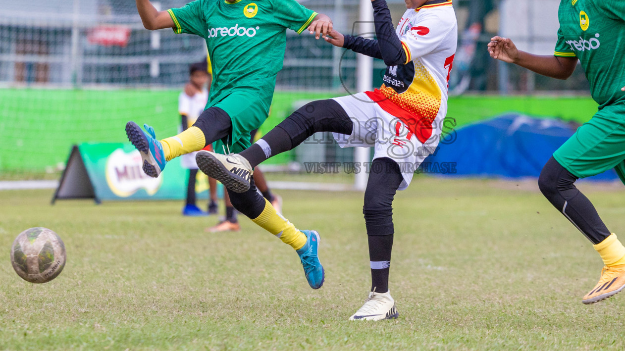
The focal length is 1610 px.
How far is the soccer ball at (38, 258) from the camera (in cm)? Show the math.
Edges: (38, 227), (38, 283)
Physical size ≈ 29.1 cm
Apparent size = 283 − 227 = 56 px
Distance = focal length × physical size ÷ apparent size = 1610 × 29.1 ÷ 56 = 836.6 cm
